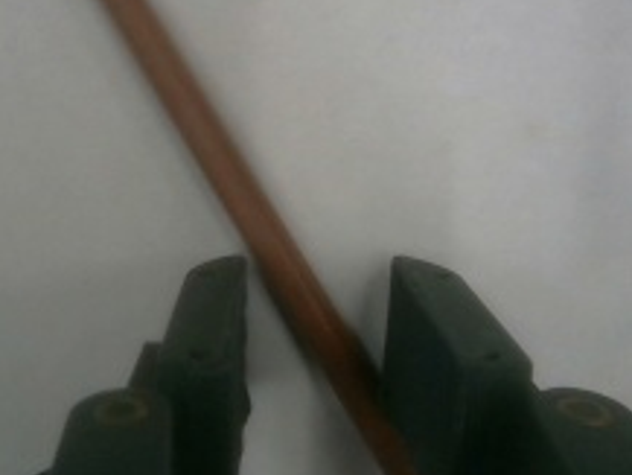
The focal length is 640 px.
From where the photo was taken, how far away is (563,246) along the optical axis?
113mm

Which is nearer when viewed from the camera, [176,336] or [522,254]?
[176,336]

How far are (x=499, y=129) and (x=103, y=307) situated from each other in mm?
74

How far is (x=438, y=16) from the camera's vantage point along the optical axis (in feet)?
0.357

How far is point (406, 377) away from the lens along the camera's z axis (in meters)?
0.084

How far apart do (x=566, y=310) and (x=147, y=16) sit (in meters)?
0.087

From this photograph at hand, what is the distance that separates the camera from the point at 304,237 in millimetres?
109

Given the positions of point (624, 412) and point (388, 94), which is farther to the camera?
point (388, 94)

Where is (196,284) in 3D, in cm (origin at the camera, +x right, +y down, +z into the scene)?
(-1.6, 0.6, 8.5)

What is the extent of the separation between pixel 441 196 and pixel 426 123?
0.041 ft

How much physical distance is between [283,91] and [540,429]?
0.222ft

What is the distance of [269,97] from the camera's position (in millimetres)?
108

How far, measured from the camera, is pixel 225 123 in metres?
0.107

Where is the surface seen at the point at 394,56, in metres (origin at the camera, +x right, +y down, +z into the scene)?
(0.013, -0.030, 0.109)

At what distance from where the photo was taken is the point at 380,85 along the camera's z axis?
0.109 metres

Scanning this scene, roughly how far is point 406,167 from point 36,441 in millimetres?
81

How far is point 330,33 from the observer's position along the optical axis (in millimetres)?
108

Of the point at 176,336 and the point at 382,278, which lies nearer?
the point at 176,336

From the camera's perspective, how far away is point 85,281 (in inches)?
4.22

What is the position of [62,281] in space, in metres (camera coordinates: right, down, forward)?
(-0.044, 0.008, 0.107)
